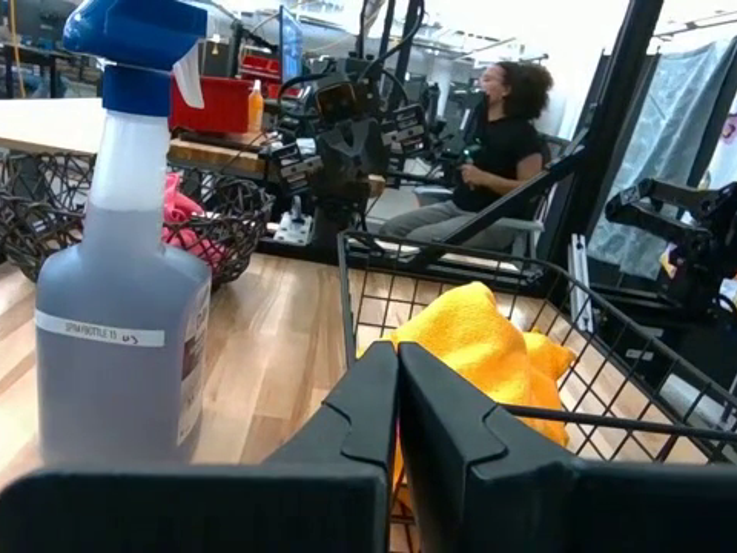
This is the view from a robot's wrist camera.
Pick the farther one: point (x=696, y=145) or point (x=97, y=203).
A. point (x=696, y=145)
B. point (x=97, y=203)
A.

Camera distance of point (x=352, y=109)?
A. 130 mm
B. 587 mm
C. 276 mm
B.

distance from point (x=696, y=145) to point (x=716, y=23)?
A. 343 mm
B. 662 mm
B.

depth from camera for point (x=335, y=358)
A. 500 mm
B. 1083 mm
A.

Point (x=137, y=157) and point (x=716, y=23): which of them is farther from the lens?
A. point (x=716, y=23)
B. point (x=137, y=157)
A.

